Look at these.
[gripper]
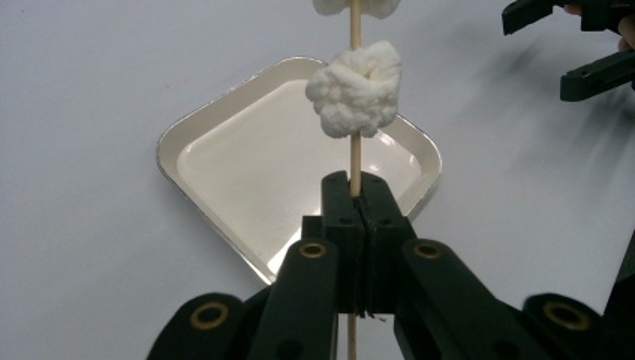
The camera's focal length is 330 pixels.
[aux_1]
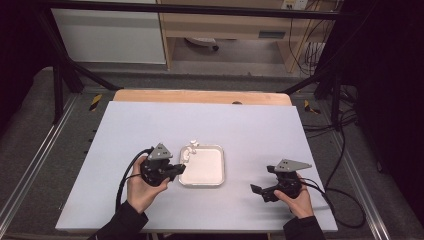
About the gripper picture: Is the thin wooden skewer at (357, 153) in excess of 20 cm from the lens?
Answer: No.
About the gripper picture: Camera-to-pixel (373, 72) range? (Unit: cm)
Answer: 8.7 cm.
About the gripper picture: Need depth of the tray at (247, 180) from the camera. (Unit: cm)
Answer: 21.4 cm.
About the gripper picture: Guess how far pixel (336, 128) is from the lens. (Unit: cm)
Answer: 9.1 cm.
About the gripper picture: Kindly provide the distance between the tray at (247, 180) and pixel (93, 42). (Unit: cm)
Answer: 18.7 cm.
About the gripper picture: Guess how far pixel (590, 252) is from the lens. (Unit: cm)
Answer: 21.8 cm.
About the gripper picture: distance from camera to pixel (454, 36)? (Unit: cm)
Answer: 33.5 cm.
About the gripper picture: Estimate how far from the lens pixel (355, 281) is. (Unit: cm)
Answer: 8.0 cm.
